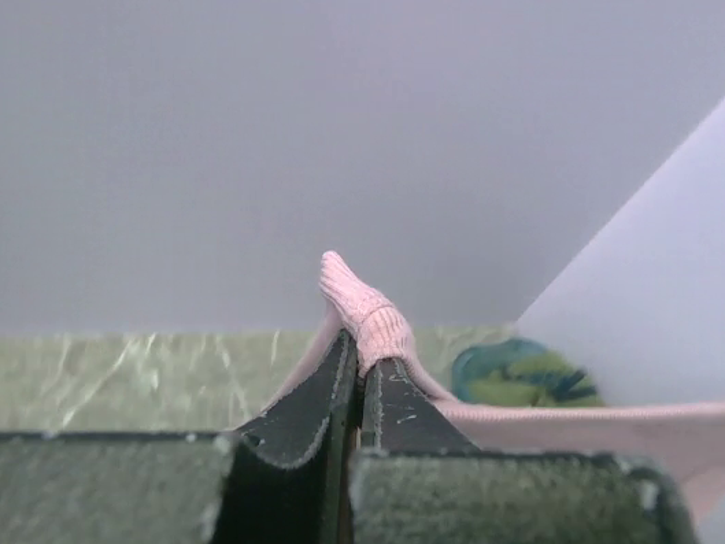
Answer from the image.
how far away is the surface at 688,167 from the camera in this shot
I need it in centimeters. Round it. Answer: The camera sees the surface at 688,167 at a depth of 78 centimeters.
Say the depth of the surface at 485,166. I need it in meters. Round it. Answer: The z-distance from the camera to the surface at 485,166 is 0.72 meters.
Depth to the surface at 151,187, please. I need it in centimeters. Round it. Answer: Seen from the camera, the surface at 151,187 lies at a depth of 59 centimeters.
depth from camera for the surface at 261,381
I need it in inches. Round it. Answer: The distance between the lens and the surface at 261,381 is 30 inches.
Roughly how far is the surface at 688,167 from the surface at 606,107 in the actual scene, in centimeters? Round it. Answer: The distance from the surface at 688,167 to the surface at 606,107 is 20 centimeters.
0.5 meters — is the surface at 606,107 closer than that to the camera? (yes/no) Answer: No
